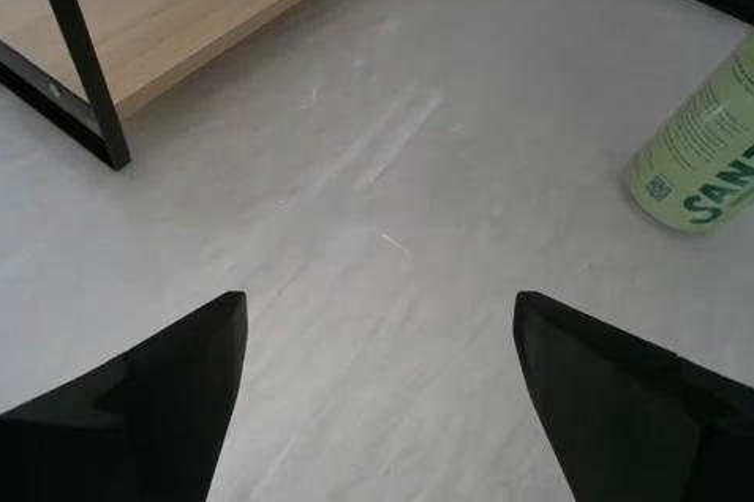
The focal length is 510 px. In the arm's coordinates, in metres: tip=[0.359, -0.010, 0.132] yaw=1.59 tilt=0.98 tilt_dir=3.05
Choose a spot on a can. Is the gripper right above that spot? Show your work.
Can: at (748, 130)
Spot straight below the gripper: (303, 448)
Error right in the image: about 0.202 m
Error up in the image: about 0.131 m
Image right, in the arm's axes = (cos(yaw), sin(yaw)) = (cos(1.59), sin(1.59)) = (-0.019, 1.000)
Image up, in the arm's axes = (-sin(yaw), cos(yaw)) = (-1.000, -0.019)
Move = error right * image right + error up * image up = 0.202 * (-0.019, 1.000) + 0.131 * (-1.000, -0.019) = (-0.135, 0.200) m
Target = tip + move = (0.359, -0.010) + (-0.135, 0.200) = (0.224, 0.190) m
Length of the move = sqrt((-0.135)^2 + 0.200^2) = 0.241 m
Lined up (within 0.02 m)? 0.241 >= 0.02, so no
